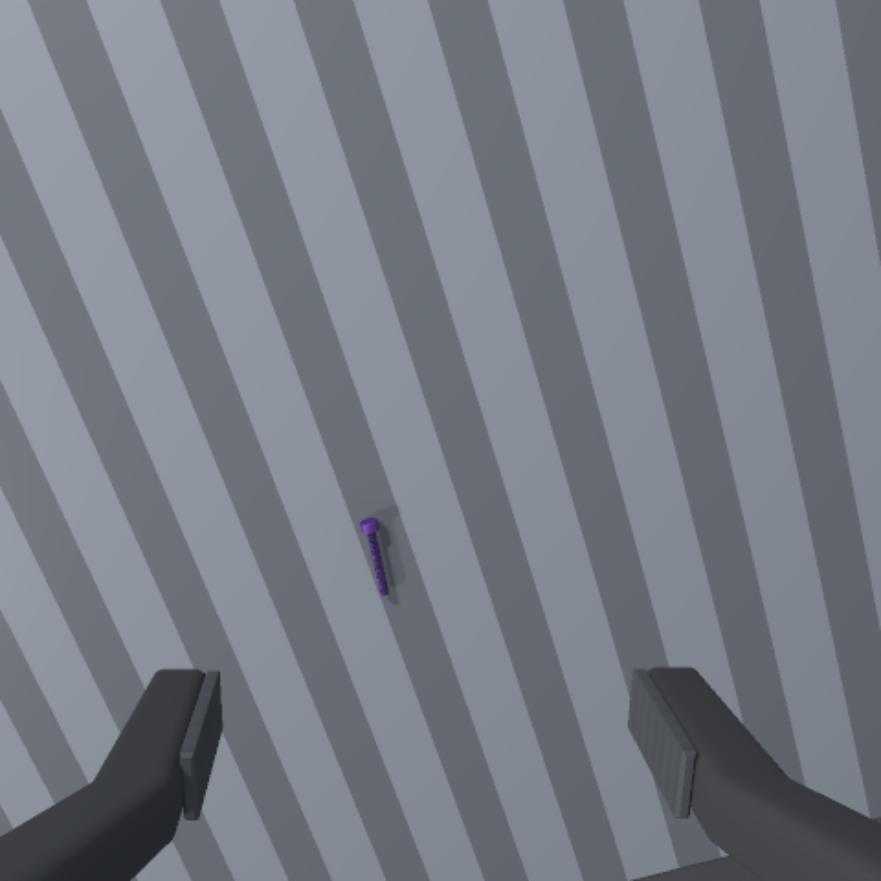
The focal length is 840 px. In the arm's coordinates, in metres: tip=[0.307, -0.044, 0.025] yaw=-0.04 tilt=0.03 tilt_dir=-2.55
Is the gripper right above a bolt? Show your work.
Bolt: at (375, 553)
Where the gripper would land: (403, 461)
Gap right in the image ≈ -0.008 m
Gap up in the image ≈ -0.028 m
Image right, in the arm's axes = (cos(yaw), sin(yaw)) = (cos(-0.04), sin(-0.04)) = (0.999, -0.040)
Image up, in the arm's axes = (-sin(yaw), cos(yaw)) = (0.040, 0.999)
Move = gap right · image right + gap up · image up = -0.008 · (0.999, -0.040) + (-0.028) · (0.040, 0.999) = (-0.009, -0.028) m
Goal = tip + move = (0.307, -0.044) + (-0.009, -0.028) = (0.298, -0.072) m
Distance to move = √((-0.009)² + (-0.028)²) = 0.029 m
Lined up (within 0.02 m)? 0.029 ≥ 0.02, so no
